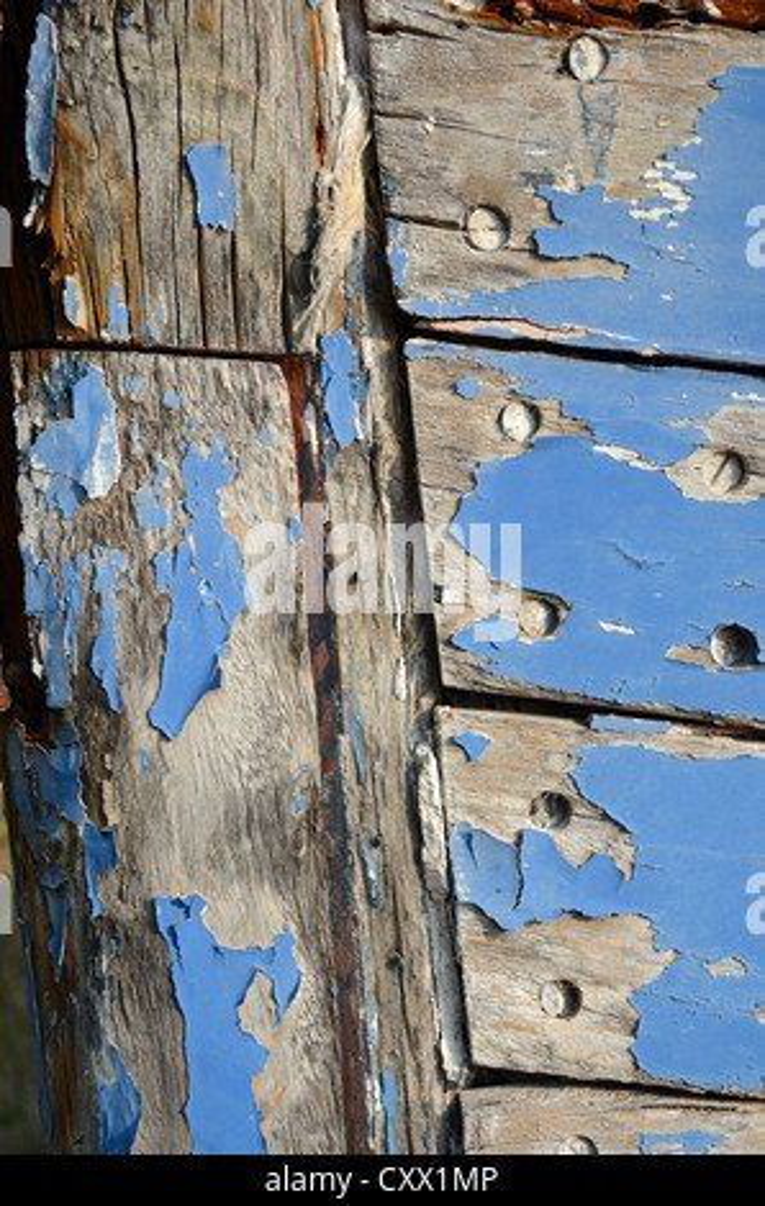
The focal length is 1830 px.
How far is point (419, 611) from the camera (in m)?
0.889
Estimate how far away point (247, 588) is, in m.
0.872
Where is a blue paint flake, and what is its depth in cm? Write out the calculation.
Location: (198, 594)
Edges: (175, 737), (216, 445)
Span in the image = sqrt((216 - 175)^2 + (737 - 445)^2) = 295 px
Actual span ≈ 14.0 cm
Distance = focal length * actual span / span in the image = 1830 * 14.0 / 295 = 86.8 cm
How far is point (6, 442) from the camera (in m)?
0.873
